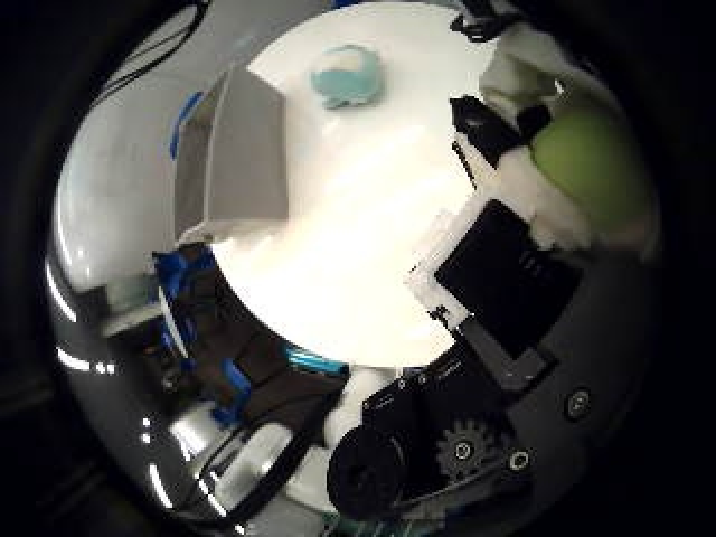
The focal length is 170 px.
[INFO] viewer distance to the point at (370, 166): 24 cm
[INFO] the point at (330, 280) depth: 31 cm
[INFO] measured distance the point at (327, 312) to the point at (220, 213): 25 cm
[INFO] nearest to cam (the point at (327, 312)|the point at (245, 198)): the point at (245, 198)
